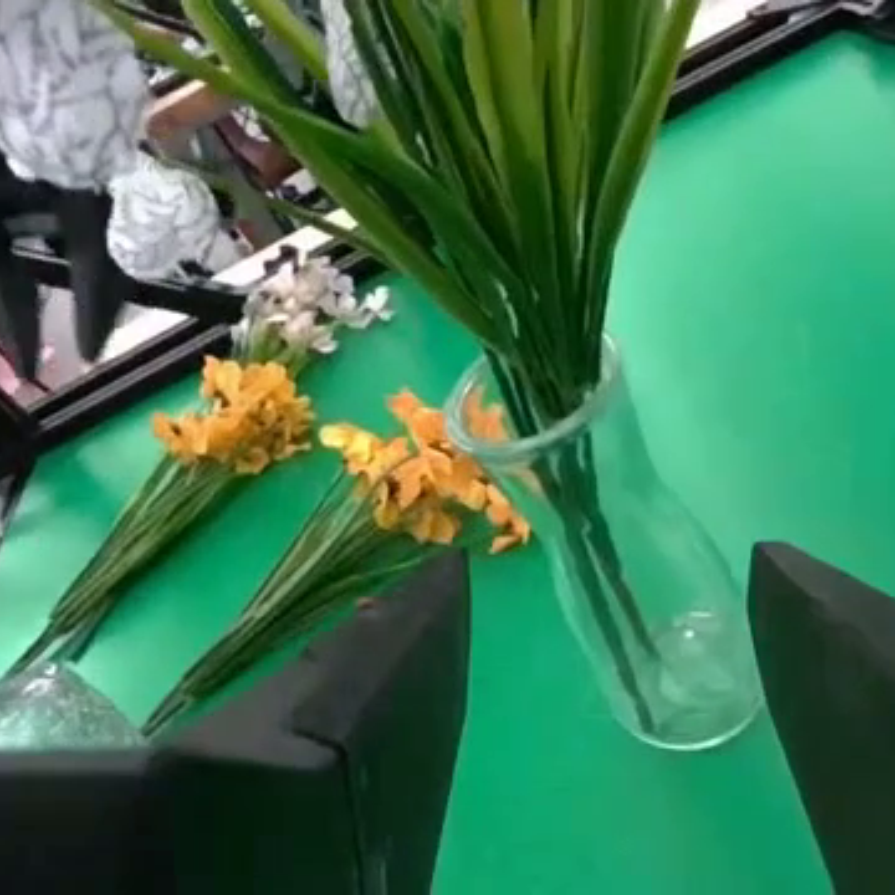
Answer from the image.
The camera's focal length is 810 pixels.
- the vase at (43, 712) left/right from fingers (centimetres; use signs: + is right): -17.4
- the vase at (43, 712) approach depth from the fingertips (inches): 4.9
